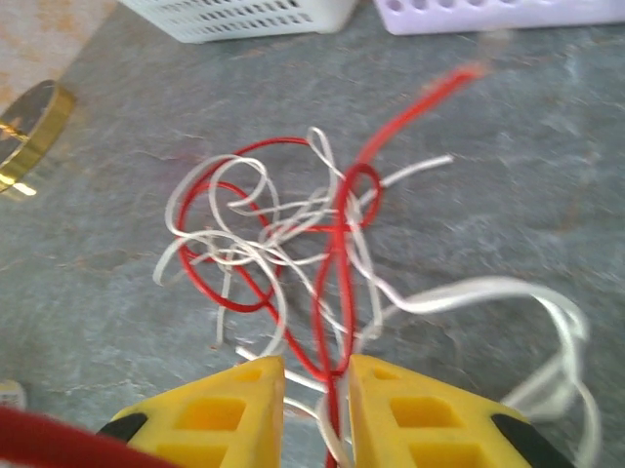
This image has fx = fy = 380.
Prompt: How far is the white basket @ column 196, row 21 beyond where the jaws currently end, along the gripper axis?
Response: 276mm

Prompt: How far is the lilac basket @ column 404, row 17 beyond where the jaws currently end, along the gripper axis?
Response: 172mm

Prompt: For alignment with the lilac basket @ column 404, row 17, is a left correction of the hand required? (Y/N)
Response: N

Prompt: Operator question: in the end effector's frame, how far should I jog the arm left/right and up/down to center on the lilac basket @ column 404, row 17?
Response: right 48mm, up 87mm

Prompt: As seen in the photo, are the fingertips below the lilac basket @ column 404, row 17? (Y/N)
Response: Y

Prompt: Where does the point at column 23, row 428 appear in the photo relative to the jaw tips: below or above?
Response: below

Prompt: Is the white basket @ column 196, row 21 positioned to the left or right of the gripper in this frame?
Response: left

